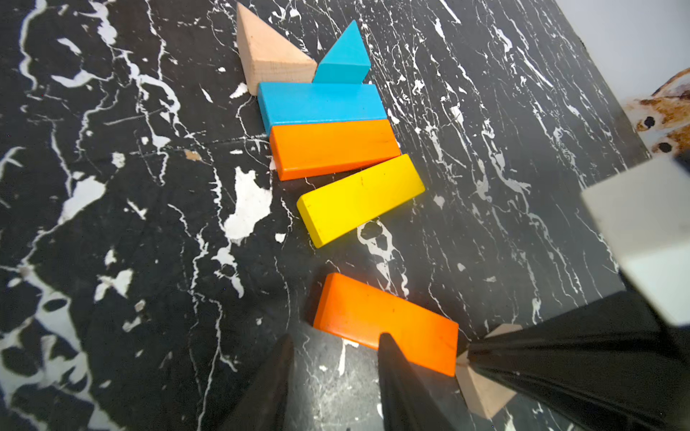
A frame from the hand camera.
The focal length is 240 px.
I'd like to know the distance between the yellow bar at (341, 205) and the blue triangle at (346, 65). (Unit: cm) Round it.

Approx. 9 cm.

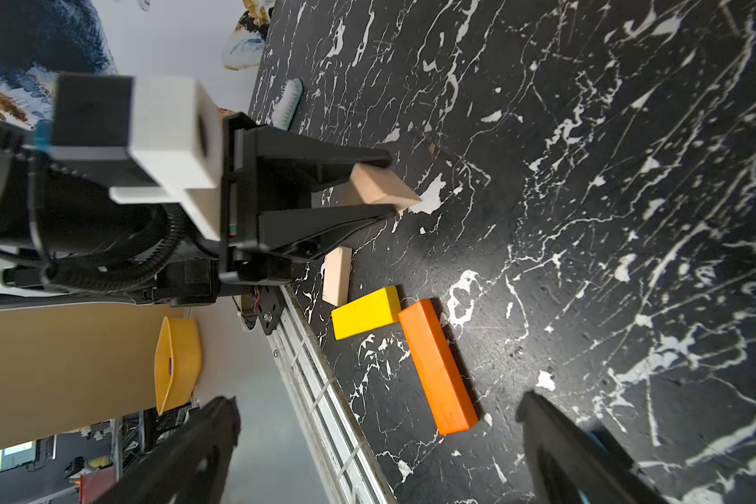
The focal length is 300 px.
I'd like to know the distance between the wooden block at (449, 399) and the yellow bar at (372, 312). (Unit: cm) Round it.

Approx. 10 cm.

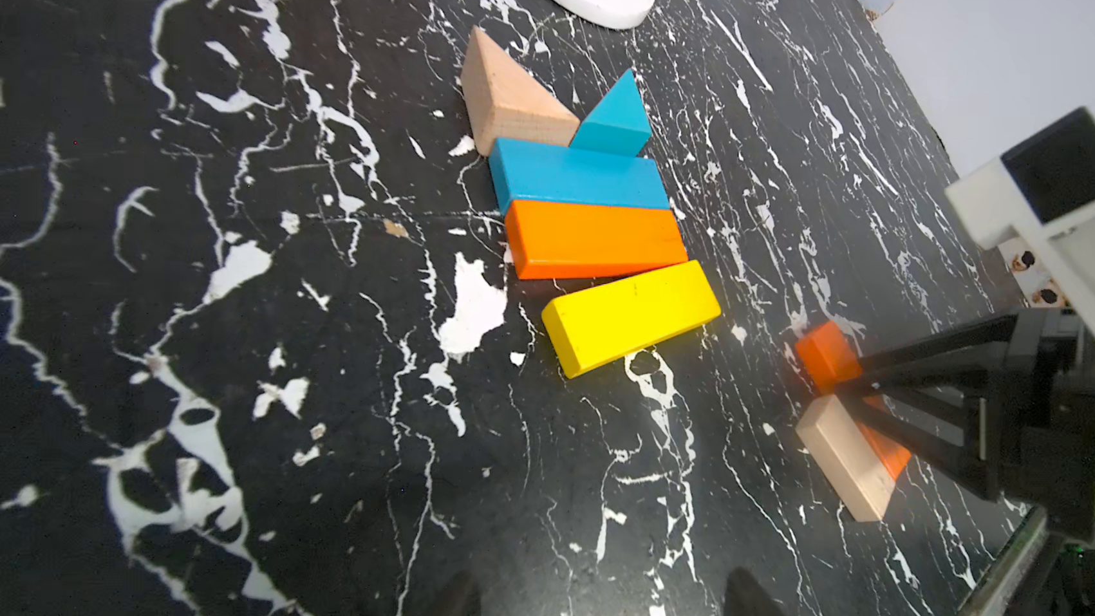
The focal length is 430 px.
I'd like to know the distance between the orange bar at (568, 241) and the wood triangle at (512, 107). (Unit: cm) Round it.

Approx. 6 cm.

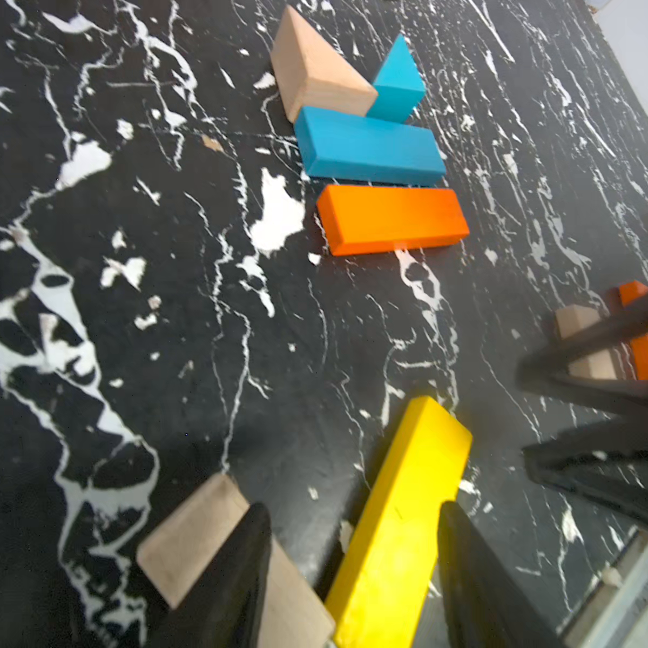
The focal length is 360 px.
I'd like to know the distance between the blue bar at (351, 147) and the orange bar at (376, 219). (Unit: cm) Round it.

Approx. 4 cm.

